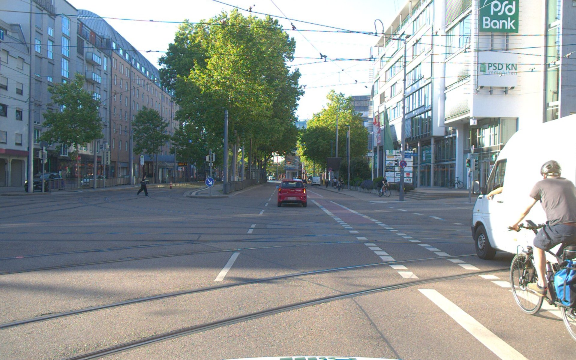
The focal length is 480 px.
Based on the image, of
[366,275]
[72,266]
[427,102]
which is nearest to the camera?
[366,275]

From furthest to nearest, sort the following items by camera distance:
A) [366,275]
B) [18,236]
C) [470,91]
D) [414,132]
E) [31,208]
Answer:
[414,132]
[470,91]
[31,208]
[18,236]
[366,275]

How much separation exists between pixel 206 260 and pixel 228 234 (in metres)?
4.14

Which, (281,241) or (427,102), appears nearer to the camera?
(281,241)

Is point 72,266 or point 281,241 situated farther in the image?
point 281,241

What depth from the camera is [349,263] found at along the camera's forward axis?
9.07 metres

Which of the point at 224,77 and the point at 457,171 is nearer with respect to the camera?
the point at 224,77

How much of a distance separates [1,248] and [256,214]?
1177 cm

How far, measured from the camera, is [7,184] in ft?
174

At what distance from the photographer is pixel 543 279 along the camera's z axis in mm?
5533

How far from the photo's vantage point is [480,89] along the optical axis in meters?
43.6

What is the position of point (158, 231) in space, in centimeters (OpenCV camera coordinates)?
(-380, 147, 1370)

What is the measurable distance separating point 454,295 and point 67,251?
7.59m

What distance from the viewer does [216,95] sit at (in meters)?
42.3

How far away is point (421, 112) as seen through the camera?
6163 cm

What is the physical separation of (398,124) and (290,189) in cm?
5109

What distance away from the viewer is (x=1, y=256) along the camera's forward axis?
9.22 m

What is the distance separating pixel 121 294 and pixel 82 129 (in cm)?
4051

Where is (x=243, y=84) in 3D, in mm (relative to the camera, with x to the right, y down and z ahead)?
(-4169, -7461, 40986)

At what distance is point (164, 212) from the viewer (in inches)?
821

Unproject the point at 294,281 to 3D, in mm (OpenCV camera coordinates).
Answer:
(30, 1499, 7284)

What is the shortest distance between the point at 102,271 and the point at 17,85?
182 feet

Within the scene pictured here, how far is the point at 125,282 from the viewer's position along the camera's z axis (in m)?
7.16
